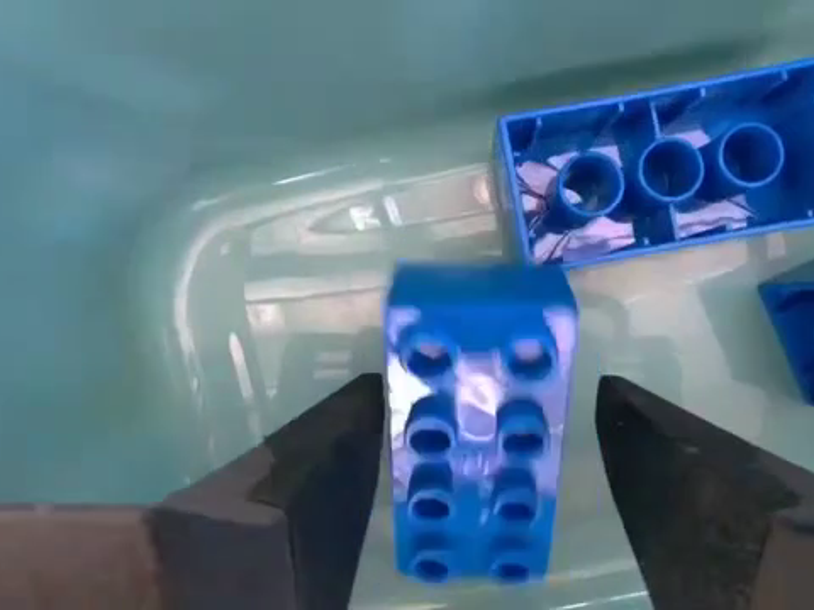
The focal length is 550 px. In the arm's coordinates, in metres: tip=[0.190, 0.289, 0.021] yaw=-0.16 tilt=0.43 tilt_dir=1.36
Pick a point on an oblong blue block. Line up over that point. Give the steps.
Oblong blue block: pixel (477, 493)
Going straight down, the gripper lands at: (489, 406)
Gap right in the picture ≈ -0.004 m
Gap up in the picture ≈ -0.013 m
Picture right, in the arm's axes = (cos(yaw), sin(yaw)) = (cos(-0.16), sin(-0.16)) = (0.987, -0.159)
Picture up, in the arm's axes = (-sin(yaw), cos(yaw)) = (0.159, 0.987)
Move = gap right × picture right + gap up × picture up = -0.004 × (0.987, -0.159) + (-0.013) × (0.159, 0.987) = (-0.006, -0.012) m
Goal = tip + move = (0.190, 0.289) + (-0.006, -0.012) = (0.184, 0.277) m
Length of the move = √((-0.006)² + (-0.012)²) = 0.013 m
Lined up already (within 0.02 m)? 0.013 < 0.02, so yes
